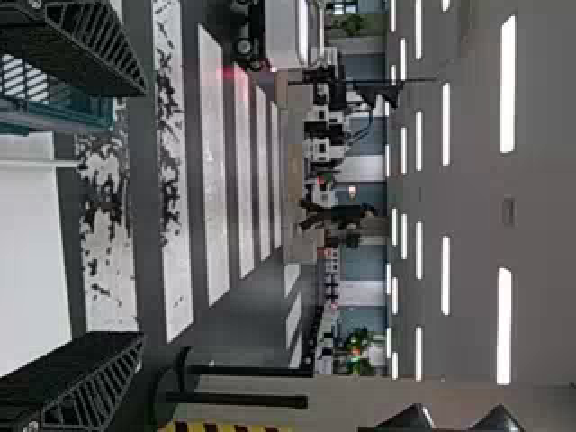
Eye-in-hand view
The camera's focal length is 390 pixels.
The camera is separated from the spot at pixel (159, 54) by 2.40 m.
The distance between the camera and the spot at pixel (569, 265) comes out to 2.71 m.
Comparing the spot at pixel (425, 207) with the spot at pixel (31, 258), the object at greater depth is the spot at pixel (425, 207).
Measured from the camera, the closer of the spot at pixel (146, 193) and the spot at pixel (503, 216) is the spot at pixel (146, 193).
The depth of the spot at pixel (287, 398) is 2.24 m.
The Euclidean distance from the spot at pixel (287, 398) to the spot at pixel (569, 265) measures 2.17 m.
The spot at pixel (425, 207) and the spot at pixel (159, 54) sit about 6.41 m from each other.
